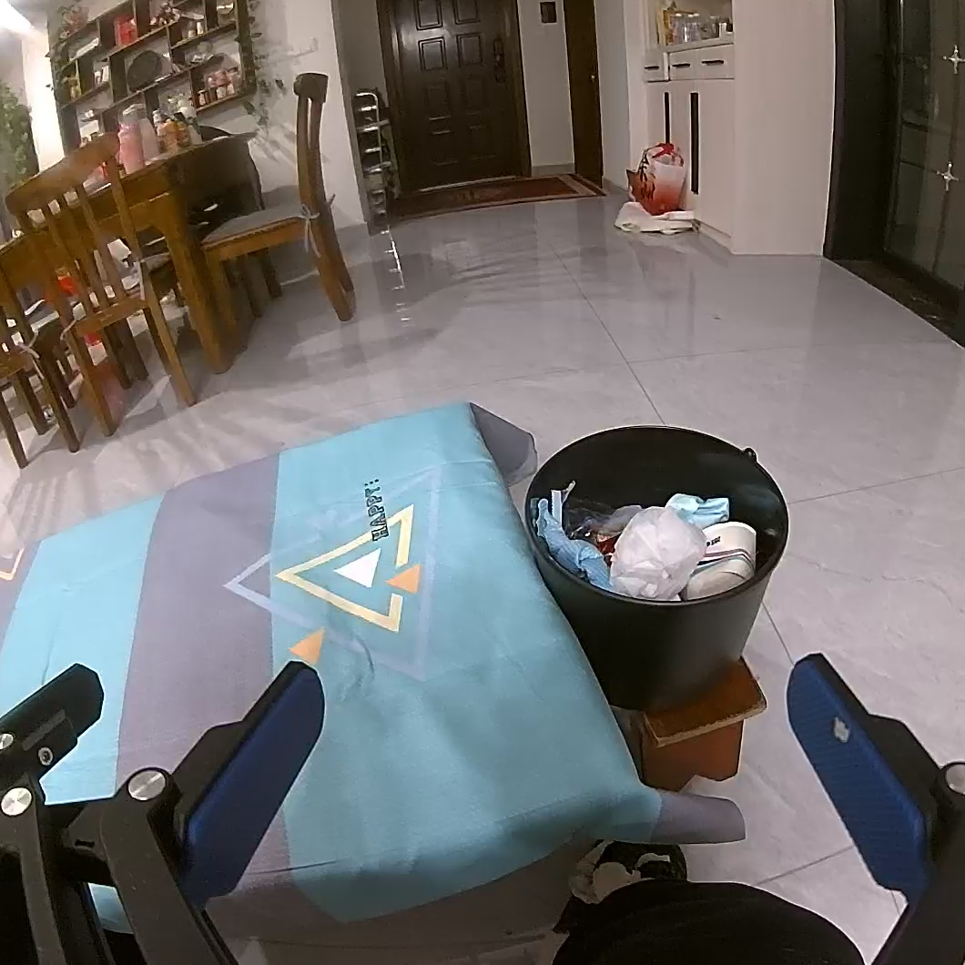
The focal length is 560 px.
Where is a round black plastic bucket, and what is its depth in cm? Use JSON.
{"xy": [651, 654], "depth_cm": 41.4}
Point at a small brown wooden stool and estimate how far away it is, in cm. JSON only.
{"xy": [692, 740], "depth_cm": 52.4}
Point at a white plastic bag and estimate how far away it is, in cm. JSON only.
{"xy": [656, 555], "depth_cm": 41.7}
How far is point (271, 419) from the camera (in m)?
1.303
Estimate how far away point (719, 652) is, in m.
0.430
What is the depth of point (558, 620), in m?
0.414
